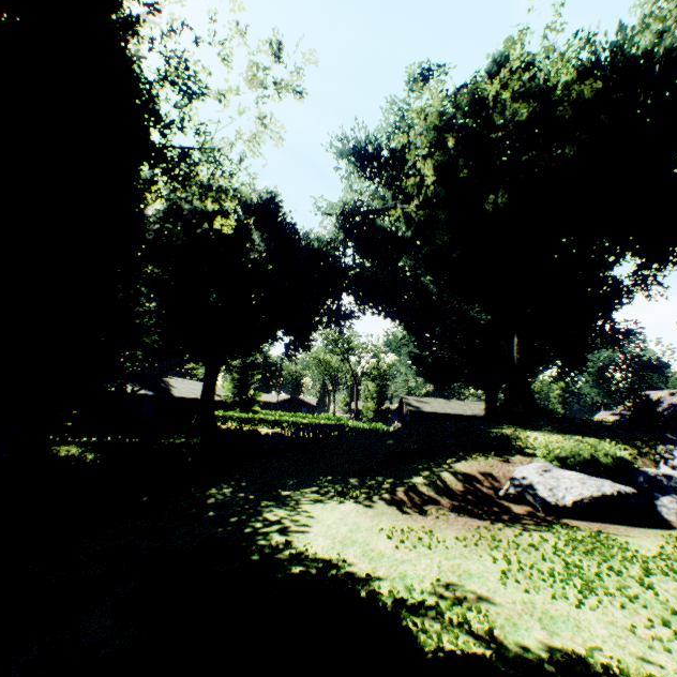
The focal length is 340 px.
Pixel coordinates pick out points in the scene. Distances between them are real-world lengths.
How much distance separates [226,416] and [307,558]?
48254 millimetres

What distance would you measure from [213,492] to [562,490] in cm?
1251

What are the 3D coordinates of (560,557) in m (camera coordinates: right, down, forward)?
(4.64, 4.58, 7.18)

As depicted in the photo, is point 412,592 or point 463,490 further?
point 463,490

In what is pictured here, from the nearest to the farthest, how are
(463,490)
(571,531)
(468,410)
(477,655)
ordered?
(477,655), (571,531), (463,490), (468,410)

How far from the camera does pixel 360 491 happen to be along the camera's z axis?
1133cm

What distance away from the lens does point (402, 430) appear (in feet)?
82.8

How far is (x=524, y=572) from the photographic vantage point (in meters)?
6.40

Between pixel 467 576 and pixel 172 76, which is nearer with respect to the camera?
pixel 467 576

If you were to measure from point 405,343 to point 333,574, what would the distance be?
40011 millimetres

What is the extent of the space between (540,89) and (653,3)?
8.28m

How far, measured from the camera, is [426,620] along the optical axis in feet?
15.5

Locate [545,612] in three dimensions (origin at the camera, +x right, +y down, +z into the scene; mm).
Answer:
(3066, 4055, 5086)

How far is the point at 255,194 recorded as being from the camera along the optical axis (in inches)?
1395

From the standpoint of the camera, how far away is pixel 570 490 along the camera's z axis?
37.0 ft

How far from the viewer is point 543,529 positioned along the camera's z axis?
29.7 feet

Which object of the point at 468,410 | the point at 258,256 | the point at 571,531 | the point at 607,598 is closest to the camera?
the point at 607,598

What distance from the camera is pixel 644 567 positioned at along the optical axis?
23.2 feet

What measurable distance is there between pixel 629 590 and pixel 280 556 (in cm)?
636

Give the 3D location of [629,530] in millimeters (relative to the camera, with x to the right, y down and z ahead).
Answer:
(8258, 5464, 9774)

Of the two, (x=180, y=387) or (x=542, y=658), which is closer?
(x=542, y=658)

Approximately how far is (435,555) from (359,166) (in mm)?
32598

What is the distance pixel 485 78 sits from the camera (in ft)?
91.8
